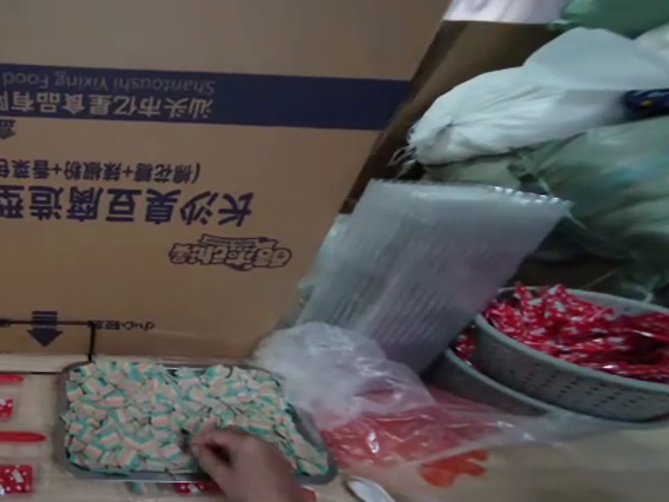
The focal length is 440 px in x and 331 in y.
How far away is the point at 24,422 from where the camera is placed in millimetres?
424

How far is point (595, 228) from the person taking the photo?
1.200 metres

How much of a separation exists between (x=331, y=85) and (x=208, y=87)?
0.376 ft

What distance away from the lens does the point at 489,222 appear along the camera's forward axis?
1.972 feet

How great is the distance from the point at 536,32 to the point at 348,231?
1.069 m

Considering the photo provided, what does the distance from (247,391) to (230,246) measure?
255mm

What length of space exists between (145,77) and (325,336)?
433 mm

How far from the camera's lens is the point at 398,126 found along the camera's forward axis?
1526 mm

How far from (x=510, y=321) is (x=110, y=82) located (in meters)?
0.637

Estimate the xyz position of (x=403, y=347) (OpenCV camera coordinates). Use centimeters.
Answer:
(7.8, 16.2, 67.4)

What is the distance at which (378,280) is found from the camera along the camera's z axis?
0.609 meters

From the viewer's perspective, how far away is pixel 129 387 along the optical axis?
0.492 meters

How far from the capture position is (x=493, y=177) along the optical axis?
143.7 cm

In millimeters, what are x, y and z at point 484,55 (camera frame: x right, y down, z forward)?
(303, -622, 1473)

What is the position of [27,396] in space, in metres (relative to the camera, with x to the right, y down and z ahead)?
(-0.350, 0.250, 0.457)

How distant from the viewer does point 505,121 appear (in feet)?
4.502

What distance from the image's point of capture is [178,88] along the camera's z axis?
0.396m
